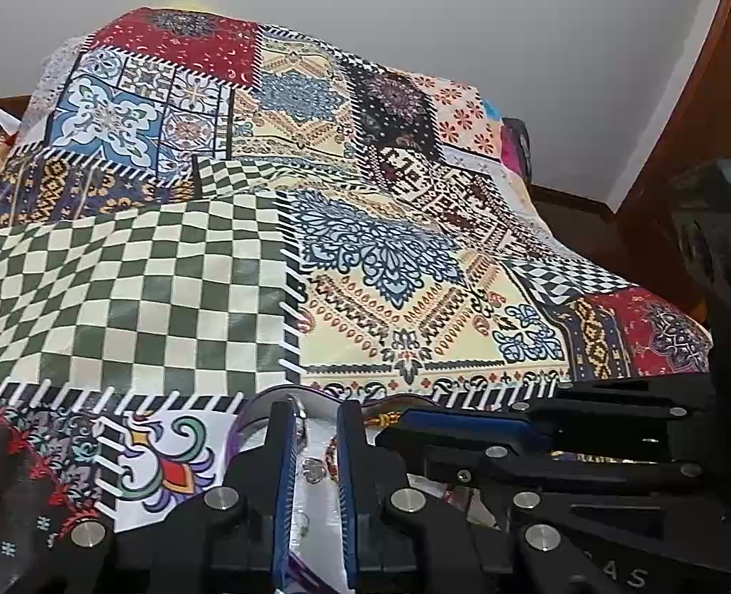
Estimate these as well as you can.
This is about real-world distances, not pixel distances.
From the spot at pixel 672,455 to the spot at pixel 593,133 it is 80 inches.
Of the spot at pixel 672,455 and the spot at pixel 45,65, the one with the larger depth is the spot at pixel 45,65.
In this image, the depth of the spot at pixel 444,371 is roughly 9 inches.
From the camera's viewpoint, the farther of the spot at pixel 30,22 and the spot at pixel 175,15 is the spot at pixel 30,22.
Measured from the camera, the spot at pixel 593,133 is 67 inches away.
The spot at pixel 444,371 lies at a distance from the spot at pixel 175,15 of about 24 inches.
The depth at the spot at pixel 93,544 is 2 inches.
